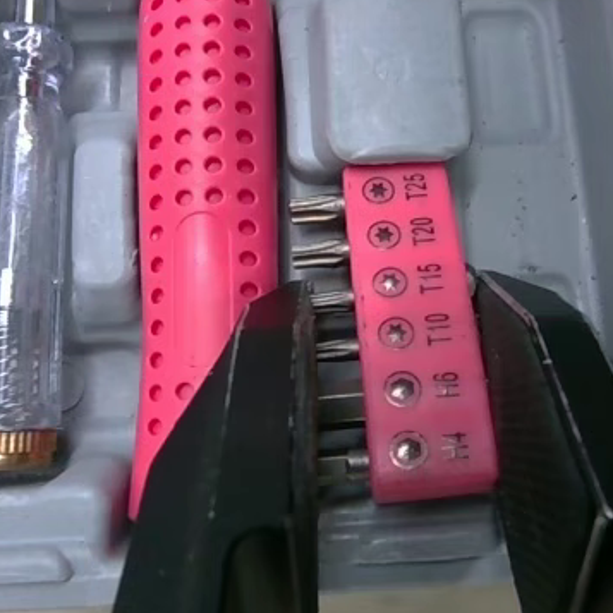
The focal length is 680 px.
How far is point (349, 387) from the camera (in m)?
0.094
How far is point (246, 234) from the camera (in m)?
0.096
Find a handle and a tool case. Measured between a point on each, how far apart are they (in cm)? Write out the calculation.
Handle: at (208, 189), depth ≈ 9.4 cm
Tool case: at (574, 193), depth ≈ 10.7 cm
Offset across the image ≈ 5.5 cm
Depth offset = 10.7 − 9.4 = 1.3 cm
Straight-line distance = √(offset across the image² + depth offset²) = √(5.5² + 1.3²) = 5.7 cm
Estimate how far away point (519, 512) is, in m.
0.077
